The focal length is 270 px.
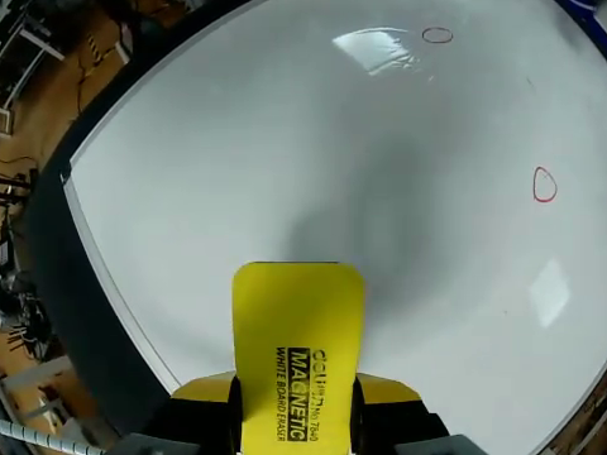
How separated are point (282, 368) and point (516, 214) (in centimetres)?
20.0

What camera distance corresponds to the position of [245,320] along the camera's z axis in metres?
0.088

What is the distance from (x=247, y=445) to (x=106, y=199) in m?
0.227

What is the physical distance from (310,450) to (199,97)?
24.6cm

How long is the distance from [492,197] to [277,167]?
160mm

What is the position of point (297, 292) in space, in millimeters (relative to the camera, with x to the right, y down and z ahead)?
(-2, 22, 90)

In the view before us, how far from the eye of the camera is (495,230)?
16.1 centimetres

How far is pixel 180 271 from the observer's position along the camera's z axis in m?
0.179

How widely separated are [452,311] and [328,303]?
4.78 inches

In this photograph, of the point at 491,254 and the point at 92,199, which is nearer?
the point at 491,254

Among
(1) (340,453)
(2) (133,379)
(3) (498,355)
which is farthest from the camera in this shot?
(2) (133,379)

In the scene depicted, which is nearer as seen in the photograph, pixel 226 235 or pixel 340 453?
pixel 340 453

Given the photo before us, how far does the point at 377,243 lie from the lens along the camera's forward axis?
16.8 cm

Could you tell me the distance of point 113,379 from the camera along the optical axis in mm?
178

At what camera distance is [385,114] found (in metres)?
0.177

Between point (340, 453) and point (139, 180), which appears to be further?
point (139, 180)

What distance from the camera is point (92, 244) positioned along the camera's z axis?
19.2 cm

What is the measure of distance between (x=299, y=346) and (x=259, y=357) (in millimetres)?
15

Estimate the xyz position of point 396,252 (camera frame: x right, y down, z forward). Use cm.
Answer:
(6.1, 1.5, 16.7)

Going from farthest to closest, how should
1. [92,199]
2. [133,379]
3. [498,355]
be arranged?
[92,199]
[133,379]
[498,355]

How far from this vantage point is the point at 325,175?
17.6cm

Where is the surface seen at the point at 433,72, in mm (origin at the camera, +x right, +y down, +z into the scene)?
(107, -133, 177)

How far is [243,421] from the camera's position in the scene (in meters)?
0.080
